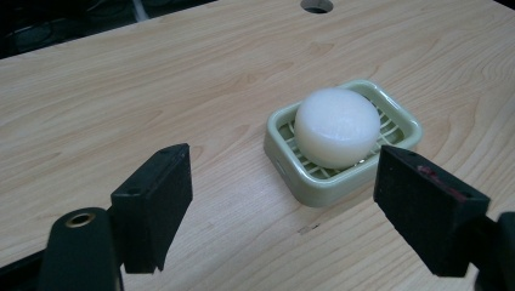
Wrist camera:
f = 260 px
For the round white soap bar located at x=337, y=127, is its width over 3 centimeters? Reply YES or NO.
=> YES
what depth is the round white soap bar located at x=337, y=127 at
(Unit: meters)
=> It's roughly 0.195 meters from the lens.
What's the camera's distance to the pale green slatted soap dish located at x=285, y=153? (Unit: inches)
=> Roughly 8.1 inches from the viewpoint.
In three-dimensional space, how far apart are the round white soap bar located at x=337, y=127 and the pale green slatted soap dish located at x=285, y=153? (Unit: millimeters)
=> Straight line: 43 millimeters.
